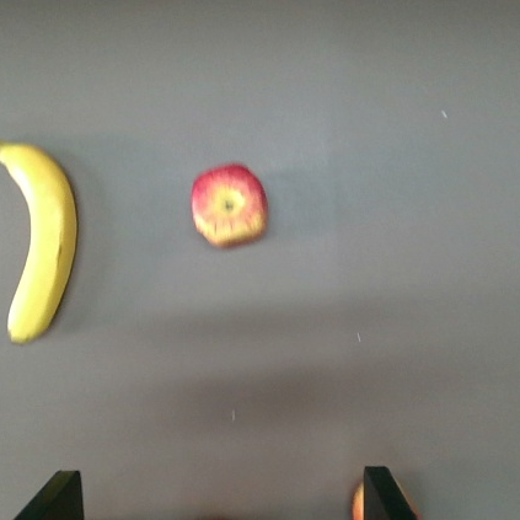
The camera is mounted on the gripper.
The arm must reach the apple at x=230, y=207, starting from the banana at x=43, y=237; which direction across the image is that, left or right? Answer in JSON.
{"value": "right"}
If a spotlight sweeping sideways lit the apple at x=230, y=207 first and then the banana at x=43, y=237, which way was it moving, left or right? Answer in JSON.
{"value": "left"}
